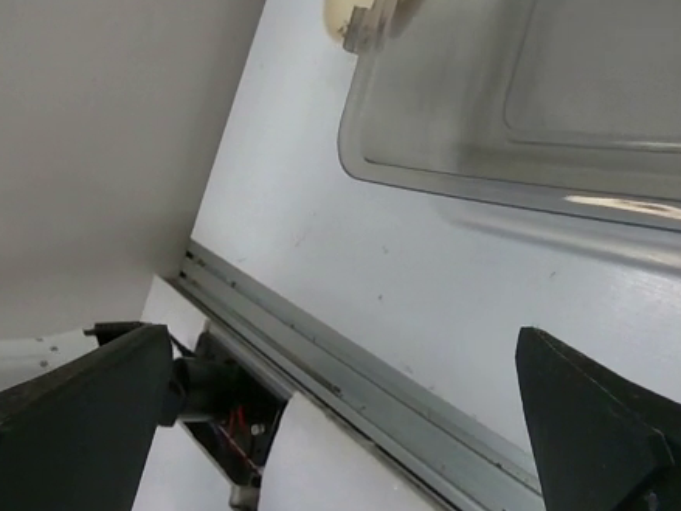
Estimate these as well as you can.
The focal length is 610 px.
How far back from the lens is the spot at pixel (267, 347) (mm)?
approximately 633 mm

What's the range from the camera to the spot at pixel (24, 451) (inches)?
approximately 3.5 in

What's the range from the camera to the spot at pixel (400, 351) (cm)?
approximately 47.2 cm

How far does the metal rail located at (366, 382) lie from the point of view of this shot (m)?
approximately 0.500 m

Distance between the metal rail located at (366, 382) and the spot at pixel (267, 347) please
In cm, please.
approximately 16.4 cm

